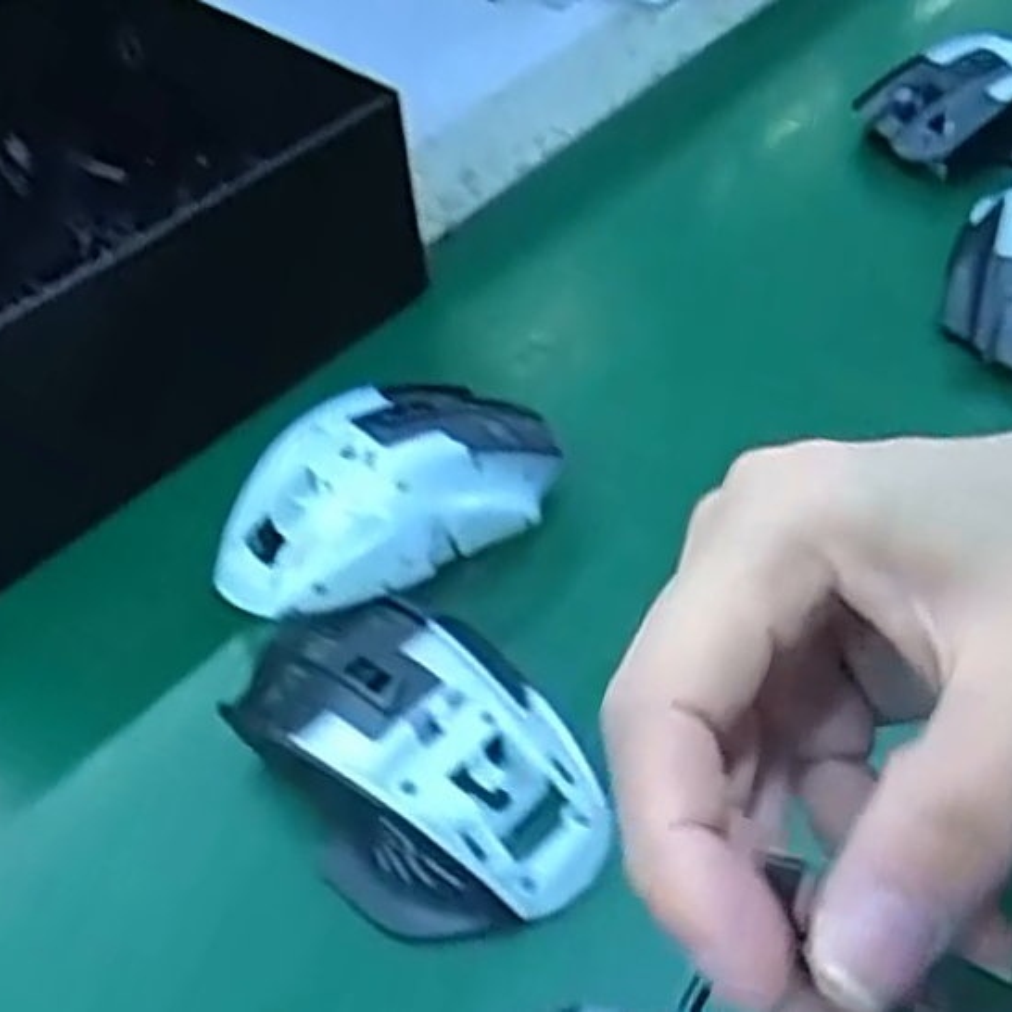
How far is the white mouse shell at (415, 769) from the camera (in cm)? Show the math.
Edges: (318, 614), (520, 926)
True span ≈ 10.3 cm
Apparent span = sqrt((520 - 318)^2 + (926 - 614)^2) = 372 px
Focal length ≈ 1300 px
Depth = focal length * true span / apparent span = 1300 * 10.3 / 372 = 36.0 cm
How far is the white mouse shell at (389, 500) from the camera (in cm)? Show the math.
Edges: (212, 586), (545, 421)
True span ≈ 11.9 cm
Apparent span = sqrt((545 - 212)^2 + (586 - 421)^2) = 372 px
Depth = focal length * true span / apparent span = 1300 * 11.9 / 372 = 41.6 cm
